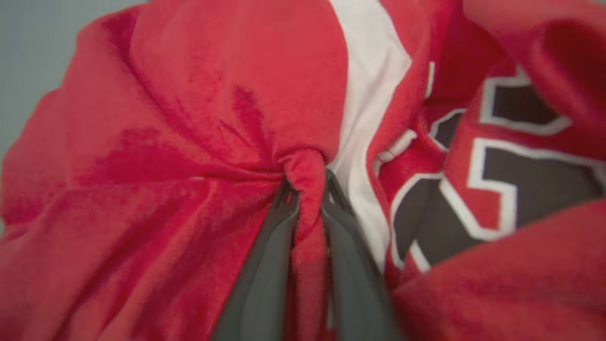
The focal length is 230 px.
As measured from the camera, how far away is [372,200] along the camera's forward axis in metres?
0.09

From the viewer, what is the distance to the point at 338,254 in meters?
0.07

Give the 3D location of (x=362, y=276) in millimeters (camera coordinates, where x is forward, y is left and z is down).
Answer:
(63, -16, 31)

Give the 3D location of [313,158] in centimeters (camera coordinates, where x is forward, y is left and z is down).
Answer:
(10.1, -0.5, -0.1)

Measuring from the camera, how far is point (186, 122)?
0.363 feet

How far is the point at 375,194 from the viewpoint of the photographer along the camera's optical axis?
0.09 metres

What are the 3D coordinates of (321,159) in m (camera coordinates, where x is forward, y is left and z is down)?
(0.103, -0.008, -0.001)

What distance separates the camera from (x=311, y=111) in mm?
102

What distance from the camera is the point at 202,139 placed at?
110 millimetres

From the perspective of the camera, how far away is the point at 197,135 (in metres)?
0.11

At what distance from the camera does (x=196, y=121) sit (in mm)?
110

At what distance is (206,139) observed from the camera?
4.30 inches
